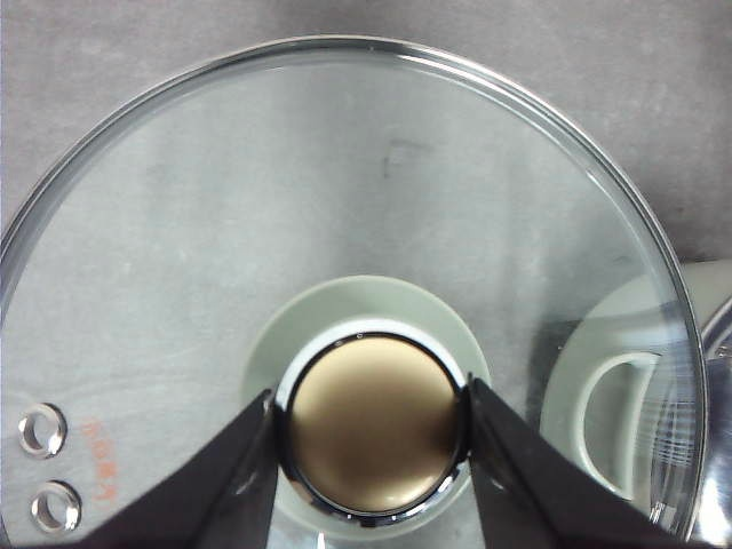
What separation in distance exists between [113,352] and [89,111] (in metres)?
0.167

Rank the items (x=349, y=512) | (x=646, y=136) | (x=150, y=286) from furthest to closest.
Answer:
(x=646, y=136), (x=150, y=286), (x=349, y=512)

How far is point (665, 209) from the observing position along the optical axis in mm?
409

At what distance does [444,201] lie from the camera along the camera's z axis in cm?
38.7

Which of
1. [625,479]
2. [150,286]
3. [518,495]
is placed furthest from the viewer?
[150,286]

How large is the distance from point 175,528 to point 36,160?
370 millimetres

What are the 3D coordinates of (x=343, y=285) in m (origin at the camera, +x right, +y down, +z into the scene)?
(-0.010, 0.003, 0.135)

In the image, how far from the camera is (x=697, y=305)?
27.8 cm

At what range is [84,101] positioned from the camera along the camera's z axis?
36.1cm

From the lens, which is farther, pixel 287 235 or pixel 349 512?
pixel 287 235

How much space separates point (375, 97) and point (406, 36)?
2.23 inches

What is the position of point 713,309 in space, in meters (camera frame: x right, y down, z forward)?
(0.166, 0.018, 0.261)

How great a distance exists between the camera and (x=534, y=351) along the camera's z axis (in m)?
0.383

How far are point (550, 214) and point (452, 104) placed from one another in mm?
111

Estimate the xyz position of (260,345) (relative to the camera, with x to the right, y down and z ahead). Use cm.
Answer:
(-3.1, 1.9, 13.5)

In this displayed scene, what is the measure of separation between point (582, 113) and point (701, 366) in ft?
0.932

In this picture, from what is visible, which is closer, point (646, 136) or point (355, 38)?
point (355, 38)

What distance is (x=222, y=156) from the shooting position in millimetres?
369

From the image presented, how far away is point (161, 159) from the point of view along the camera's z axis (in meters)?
0.364

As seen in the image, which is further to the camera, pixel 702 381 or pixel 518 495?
pixel 702 381

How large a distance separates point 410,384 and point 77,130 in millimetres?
353

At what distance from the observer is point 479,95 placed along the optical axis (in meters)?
0.181

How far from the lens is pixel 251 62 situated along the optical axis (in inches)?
6.83
